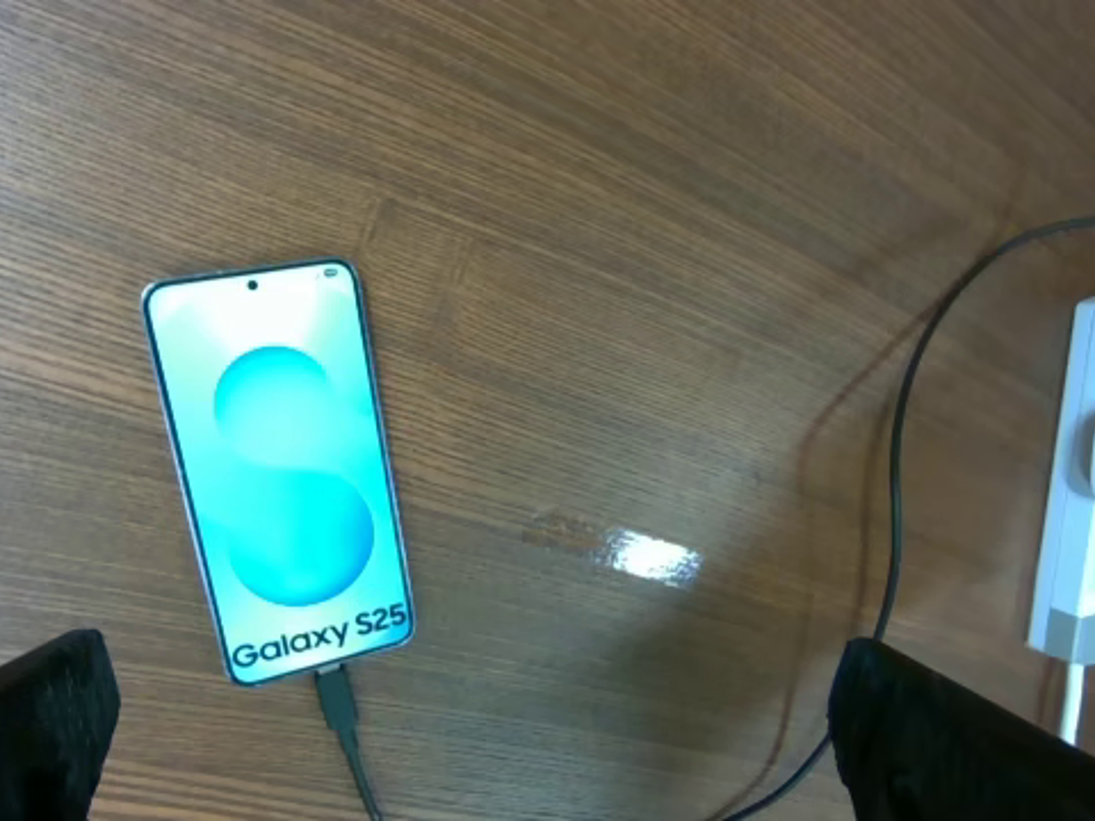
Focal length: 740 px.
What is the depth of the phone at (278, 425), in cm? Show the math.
True size ~ 14.4 cm
Opposite edges: (245, 270), (329, 662)
Size in pixels = sqrt((329 - 245)**2 + (662 - 270)**2) = 401 px
Distance from the camera = focal length * true size / size in pixels = 740 * 14.4 / 401 = 26.6 cm
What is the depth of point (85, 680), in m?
0.087
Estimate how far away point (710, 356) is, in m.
0.320
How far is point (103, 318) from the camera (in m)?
0.238
